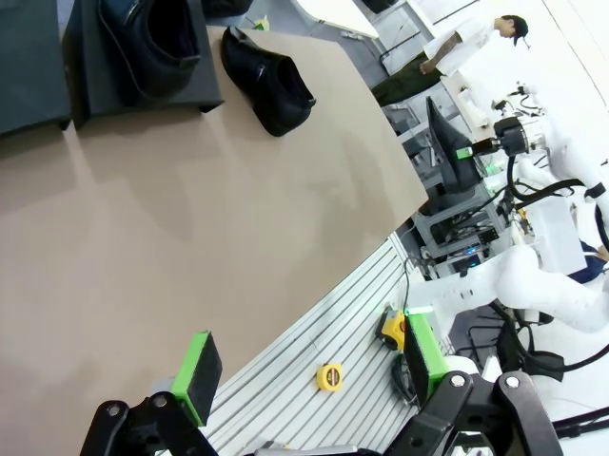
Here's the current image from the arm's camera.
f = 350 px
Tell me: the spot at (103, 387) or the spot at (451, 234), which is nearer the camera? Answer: The spot at (103, 387).
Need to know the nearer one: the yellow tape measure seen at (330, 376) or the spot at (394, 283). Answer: The yellow tape measure seen at (330, 376).
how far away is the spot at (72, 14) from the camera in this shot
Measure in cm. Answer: About 32.9 centimeters.
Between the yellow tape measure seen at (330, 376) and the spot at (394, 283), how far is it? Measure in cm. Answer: About 40.1 centimeters.
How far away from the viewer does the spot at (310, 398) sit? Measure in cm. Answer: About 66.0 centimeters.
